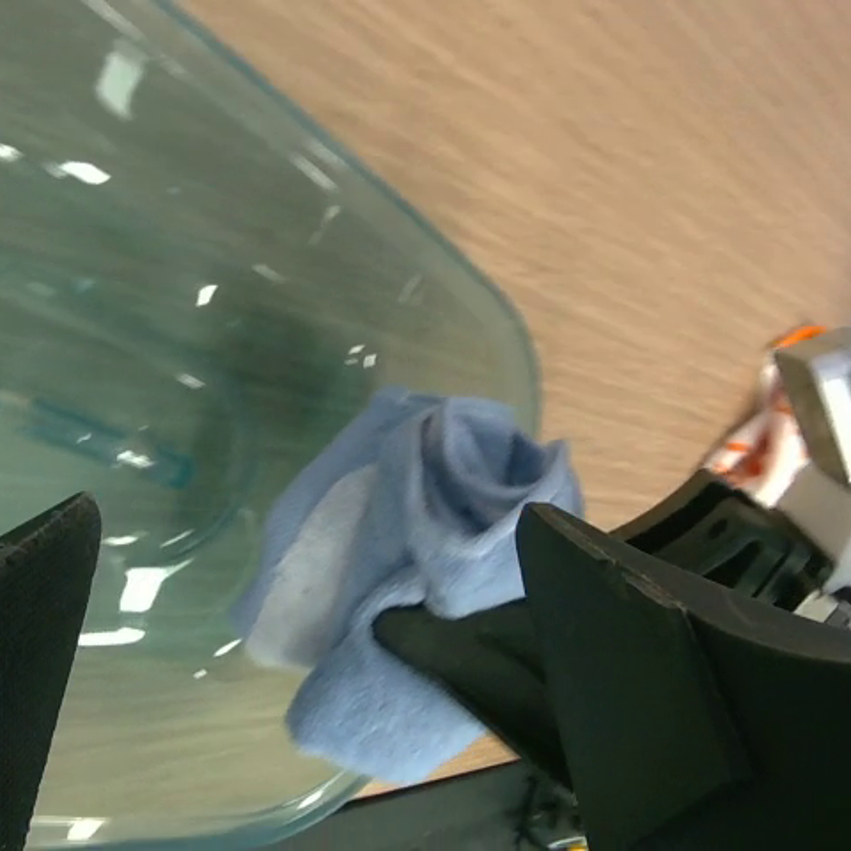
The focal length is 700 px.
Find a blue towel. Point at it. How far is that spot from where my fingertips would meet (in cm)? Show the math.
Where the fingertips would meet: at (315, 514), depth ≈ 14.9 cm
Blue towel: at (403, 515), depth ≈ 21.5 cm
Forward = object depth - fingertip depth = 21.5 - 14.9 = 6.6 cm
Right of the fingertips ≈ 2.5 cm
Down from the fingertips ≈ 0.8 cm
Distance = √(forward² + right² + down²) = √(6.6² + 2.5² + 0.8²) = 7.1 cm
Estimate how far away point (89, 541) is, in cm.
14.3
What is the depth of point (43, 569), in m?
0.12
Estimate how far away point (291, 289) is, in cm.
32.0
